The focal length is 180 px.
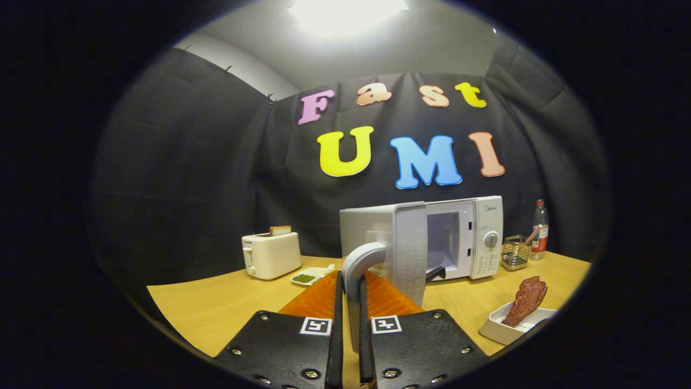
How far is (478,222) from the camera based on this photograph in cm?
32.4

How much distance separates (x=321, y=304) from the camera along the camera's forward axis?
88 mm

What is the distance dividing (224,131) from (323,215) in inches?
34.26

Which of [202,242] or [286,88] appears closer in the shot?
[202,242]

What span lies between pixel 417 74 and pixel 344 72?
1.68m

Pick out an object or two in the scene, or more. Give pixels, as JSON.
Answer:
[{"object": "wooden table", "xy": [216, 308]}, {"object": "white dish", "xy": [505, 327]}, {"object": "microwave door", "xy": [408, 251]}, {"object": "food", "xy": [528, 300]}]

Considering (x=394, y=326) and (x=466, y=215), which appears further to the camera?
(x=466, y=215)

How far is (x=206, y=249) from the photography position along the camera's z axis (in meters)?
0.66

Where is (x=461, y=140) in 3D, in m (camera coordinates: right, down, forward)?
(0.581, -0.367, 0.752)

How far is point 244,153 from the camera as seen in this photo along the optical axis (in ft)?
3.17

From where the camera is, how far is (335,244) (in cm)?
85.2

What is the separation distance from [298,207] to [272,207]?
0.18 meters

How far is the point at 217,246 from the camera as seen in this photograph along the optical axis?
726 millimetres

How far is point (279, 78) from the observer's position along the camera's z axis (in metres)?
1.83

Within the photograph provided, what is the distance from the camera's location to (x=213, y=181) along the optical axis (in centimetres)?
75.5

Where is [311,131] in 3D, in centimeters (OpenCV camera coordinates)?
(-24.9, -51.1, 101.9)

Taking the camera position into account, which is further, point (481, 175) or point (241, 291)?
point (481, 175)

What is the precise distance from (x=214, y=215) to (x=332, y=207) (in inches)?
25.99
